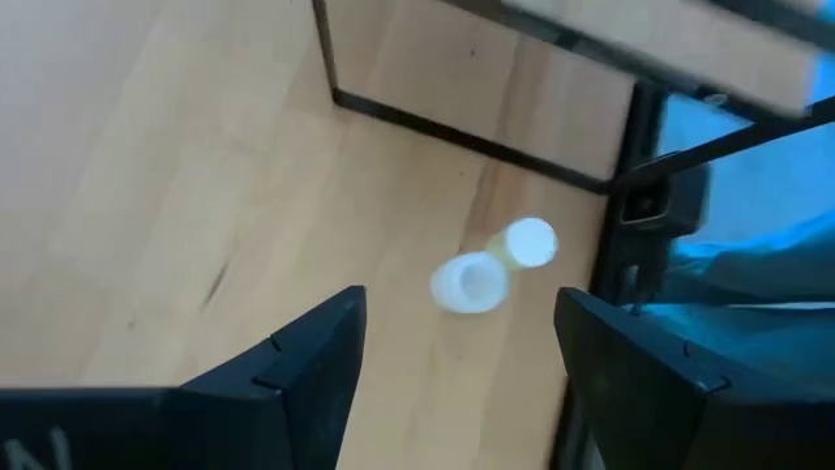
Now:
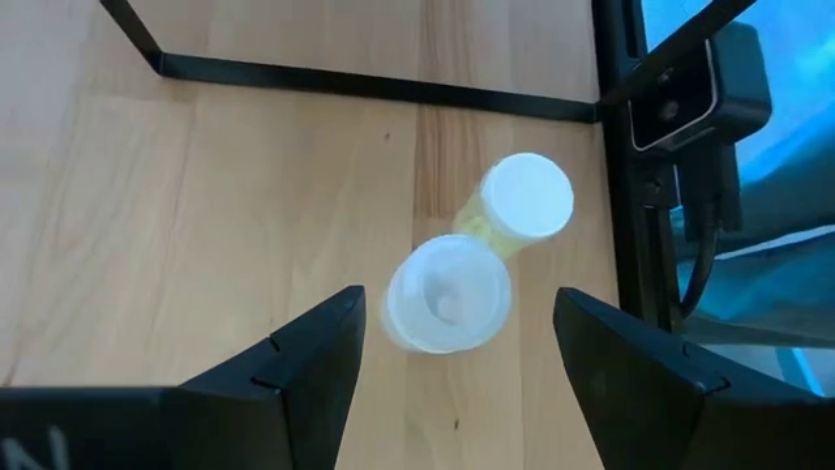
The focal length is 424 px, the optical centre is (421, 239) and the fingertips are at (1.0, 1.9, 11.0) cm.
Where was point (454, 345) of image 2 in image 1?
[471, 309]
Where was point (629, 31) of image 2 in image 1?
[647, 138]
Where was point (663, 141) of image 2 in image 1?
[637, 222]
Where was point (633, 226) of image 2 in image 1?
[606, 270]
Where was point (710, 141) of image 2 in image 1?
[662, 232]
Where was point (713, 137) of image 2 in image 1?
[664, 230]
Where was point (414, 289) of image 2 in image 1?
[454, 277]
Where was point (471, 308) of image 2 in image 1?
[485, 293]
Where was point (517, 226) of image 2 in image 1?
[519, 257]
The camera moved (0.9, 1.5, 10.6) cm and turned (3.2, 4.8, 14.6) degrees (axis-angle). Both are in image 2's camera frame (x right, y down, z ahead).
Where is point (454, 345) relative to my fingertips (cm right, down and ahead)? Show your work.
In image 1: (471, 309)
Lens distortion: small, but the parallax is too slight for a reliable depth
Estimated depth: about 11.7 cm
Right of the camera = (x - centre x) * depth / focal length = (454 - 421) * 11.7 / 424 = 0.9 cm
Down from the camera = (y - centre y) * depth / focal length = (345 - 239) * 11.7 / 424 = 2.9 cm
From the fingertips = (right, down, depth) - fingertips = (0.9, 2.9, 11.7) - (1.0, 1.9, 11.0) = (-0.1, 1.0, 0.7) cm
Would closing now pinch that exact spot? maybe
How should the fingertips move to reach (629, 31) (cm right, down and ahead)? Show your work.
In image 1: (647, 138)
Lens distortion: small
With the camera's turn undone = (647, 138) rotated by (-3.2, -4.8, -14.6) degrees = (573, 119)
Disparity in y = 119 - 31 = 88 px
Pixels from centre = 119 - 239 = -120 px
Depth = (focal length * move down - pixels from centre * move ahead) / disparity = (424 * 1.5 - (-120) * 10.6) / 88 = (636 - (-1272)) / 88 = 1908 / 88 = 21.7 cm
Right of the camera: about 10.8 cm
Down from the camera: about -10.7 cm
From the fingertips = (right, down, depth) - fingertips = (10.8, -10.7, 21.7) - (1.0, 1.9, 11.0) = (9.8, -12.6, 10.7) cm
Would closing now pinch that exact spot? no
